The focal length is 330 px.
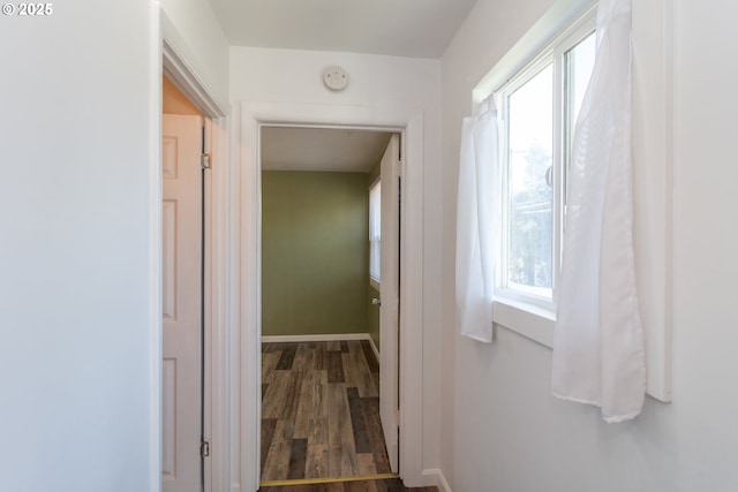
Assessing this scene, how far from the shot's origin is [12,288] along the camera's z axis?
55 centimetres

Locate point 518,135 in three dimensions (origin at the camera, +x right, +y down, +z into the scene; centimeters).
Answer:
(60, -44, 133)

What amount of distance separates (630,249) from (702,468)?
405 millimetres

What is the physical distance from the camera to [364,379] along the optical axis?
3375mm

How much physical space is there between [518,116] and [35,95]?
1.43m

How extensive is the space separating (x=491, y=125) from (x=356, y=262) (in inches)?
138

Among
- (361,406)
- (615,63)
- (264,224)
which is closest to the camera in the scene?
(615,63)

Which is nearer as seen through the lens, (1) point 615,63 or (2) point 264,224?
(1) point 615,63

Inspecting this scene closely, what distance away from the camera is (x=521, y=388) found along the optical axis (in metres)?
1.13

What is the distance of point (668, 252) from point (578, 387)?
0.37m

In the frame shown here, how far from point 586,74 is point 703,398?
0.86m

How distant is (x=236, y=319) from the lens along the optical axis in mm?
1749

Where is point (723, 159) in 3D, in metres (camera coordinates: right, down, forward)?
(0.60, -0.15, 0.56)

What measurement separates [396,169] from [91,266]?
1.59 m

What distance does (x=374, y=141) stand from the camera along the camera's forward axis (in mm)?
3281

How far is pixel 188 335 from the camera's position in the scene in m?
1.64

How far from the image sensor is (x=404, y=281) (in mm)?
1913

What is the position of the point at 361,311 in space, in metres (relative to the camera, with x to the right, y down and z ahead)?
(-0.11, 0.93, 4.71)

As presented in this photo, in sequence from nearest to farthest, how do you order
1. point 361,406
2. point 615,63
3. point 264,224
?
point 615,63 < point 361,406 < point 264,224

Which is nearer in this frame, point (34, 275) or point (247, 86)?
point (34, 275)

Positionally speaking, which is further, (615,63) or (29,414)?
(615,63)

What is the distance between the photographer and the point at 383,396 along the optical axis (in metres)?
2.33

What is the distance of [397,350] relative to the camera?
2.03 m
